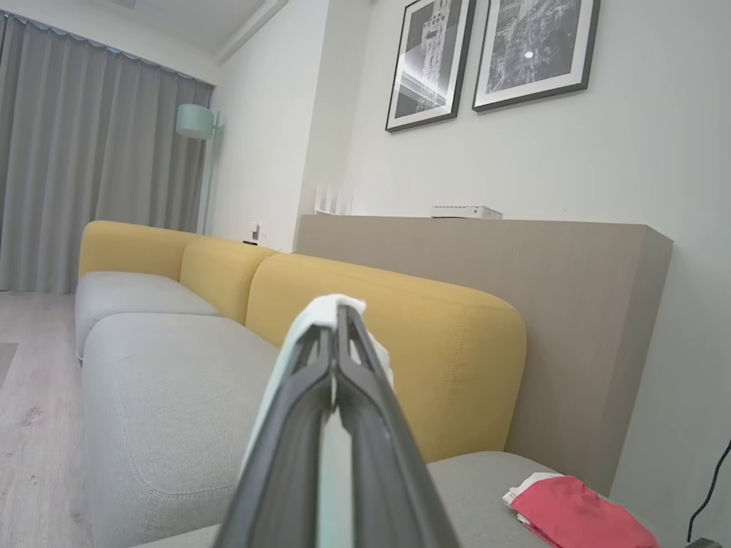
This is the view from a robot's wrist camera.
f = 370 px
[request] By how much does the camera's distance to point (224, 40) exceed its distance to point (567, 177)?
[1] 4.1 metres
[2] 1.9 metres
[3] 8.9 metres
[4] 19.2 metres
[reply] [2] 1.9 metres
[request] how about the yellow backrest at pixel (454, 343), is it farther than 0.4 metres from the camera
[1] No
[2] Yes
[reply] [2] Yes
[request] Tell me if point (158, 256) is nearer to the camera than 3 metres.
[1] Yes
[2] No
[reply] [1] Yes
[request] Now determine: point (496, 55) or point (292, 217), which is farther from the camera?
[1] point (496, 55)
[2] point (292, 217)
[reply] [2] point (292, 217)
[request] Judging from the image, how far is point (567, 177) from the yellow backrest at pixel (454, 343)?
[1] 0.8 metres
[2] 0.1 metres
[3] 0.4 metres
[4] 0.3 metres
[reply] [1] 0.8 metres
